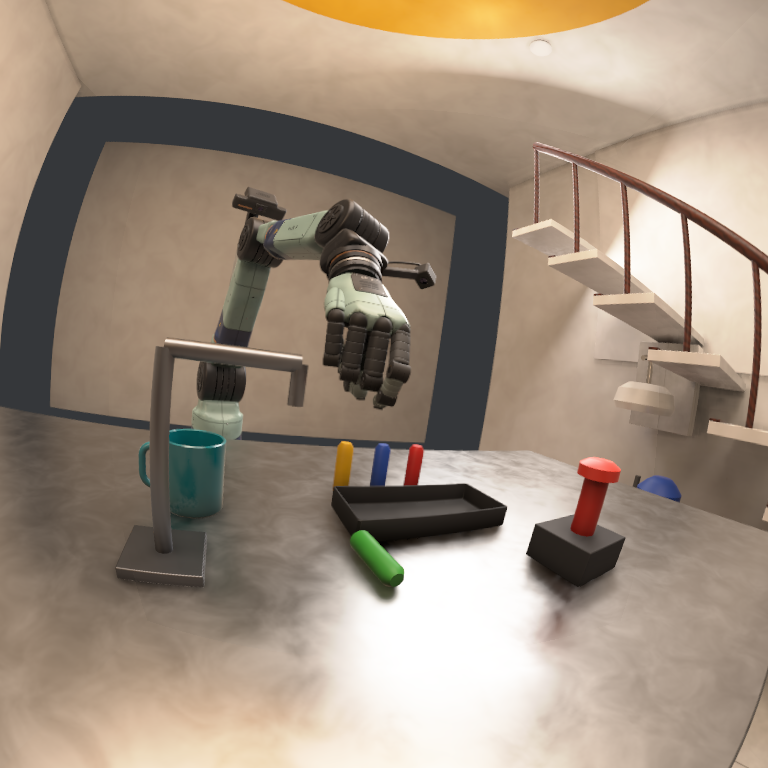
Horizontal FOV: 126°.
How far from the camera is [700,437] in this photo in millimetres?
1621

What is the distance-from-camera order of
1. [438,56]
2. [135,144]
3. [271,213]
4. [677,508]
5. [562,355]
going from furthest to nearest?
[135,144], [562,355], [438,56], [271,213], [677,508]

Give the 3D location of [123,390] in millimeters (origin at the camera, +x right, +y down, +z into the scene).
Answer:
(-3197, 80, 3475)

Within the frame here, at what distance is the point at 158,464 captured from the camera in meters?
0.271

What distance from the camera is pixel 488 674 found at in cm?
20.6

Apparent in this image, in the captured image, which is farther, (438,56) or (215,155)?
(215,155)

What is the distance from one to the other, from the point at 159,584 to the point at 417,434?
16.463ft

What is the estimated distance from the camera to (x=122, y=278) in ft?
10.864

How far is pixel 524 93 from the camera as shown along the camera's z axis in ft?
6.483

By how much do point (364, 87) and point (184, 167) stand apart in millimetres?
2677

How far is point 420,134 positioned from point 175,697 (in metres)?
3.899

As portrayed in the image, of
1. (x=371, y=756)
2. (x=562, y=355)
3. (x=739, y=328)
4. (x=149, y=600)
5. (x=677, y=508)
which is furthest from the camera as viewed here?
(x=562, y=355)

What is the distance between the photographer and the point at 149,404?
3.635m

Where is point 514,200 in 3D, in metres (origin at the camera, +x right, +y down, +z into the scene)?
(1.528, -2.149, 3.521)

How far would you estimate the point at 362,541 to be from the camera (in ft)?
1.246

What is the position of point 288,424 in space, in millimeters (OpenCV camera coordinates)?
(-1233, 523, 4391)

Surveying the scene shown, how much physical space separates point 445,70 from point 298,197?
8.815 ft

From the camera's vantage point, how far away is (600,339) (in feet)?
8.093

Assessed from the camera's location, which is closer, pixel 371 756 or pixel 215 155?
pixel 371 756

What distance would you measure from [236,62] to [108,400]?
3931 mm

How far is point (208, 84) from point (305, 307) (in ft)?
9.555

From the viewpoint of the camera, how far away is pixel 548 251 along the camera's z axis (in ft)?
7.289

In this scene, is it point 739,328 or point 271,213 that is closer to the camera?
point 271,213
